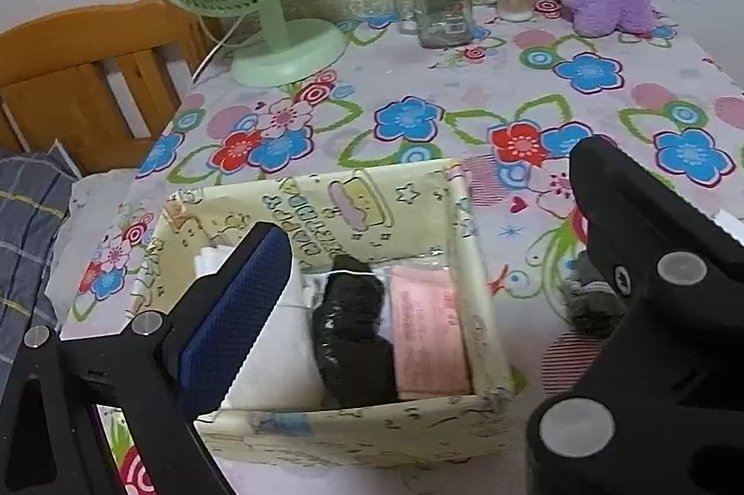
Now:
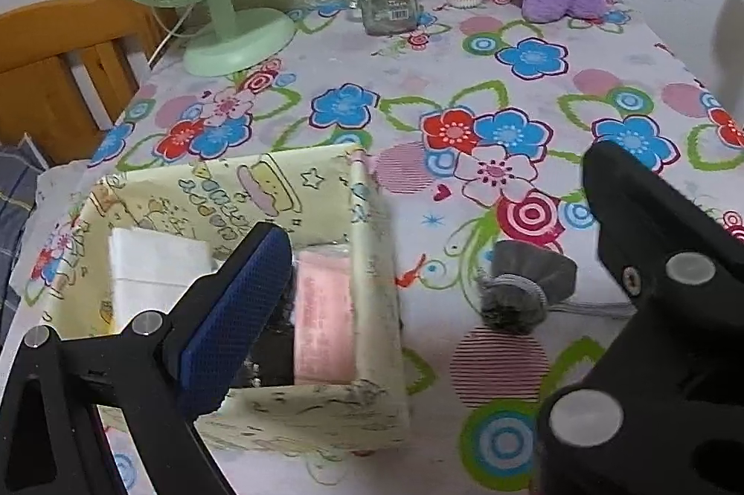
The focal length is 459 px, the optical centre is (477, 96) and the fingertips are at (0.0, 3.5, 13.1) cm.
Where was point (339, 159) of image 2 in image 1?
[436, 174]
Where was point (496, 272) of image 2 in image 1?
[585, 280]
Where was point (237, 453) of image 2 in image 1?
[326, 469]
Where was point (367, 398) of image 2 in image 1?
[502, 405]
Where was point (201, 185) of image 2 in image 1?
[288, 201]
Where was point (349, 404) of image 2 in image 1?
[483, 413]
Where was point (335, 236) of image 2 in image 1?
[422, 249]
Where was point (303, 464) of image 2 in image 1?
[399, 476]
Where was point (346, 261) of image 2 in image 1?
[442, 275]
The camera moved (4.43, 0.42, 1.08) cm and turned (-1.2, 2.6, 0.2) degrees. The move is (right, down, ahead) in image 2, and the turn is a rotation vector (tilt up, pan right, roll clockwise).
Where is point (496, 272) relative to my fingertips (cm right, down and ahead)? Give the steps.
Same point in image 1: (585, 280)
Lens distortion: too large to triangulate
Depth ≈ 26.1 cm
Right of the camera ≈ 1.1 cm
Down from the camera ≈ 10.6 cm
Offset = (right, down, depth) - fingertips = (1.1, 10.6, 26.1) - (0.0, 3.5, 13.1) = (1.1, 7.1, 13.0) cm
Between the fingers? no
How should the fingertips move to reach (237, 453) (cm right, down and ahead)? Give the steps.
Same point in image 1: (326, 469)
Lens distortion: too large to triangulate
Depth ≈ 17.4 cm
Right of the camera ≈ -13.7 cm
Down from the camera ≈ 20.5 cm
Offset = (right, down, depth) - fingertips = (-13.7, 20.5, 17.4) - (0.0, 3.5, 13.1) = (-13.7, 17.0, 4.3) cm
Between the fingers? no
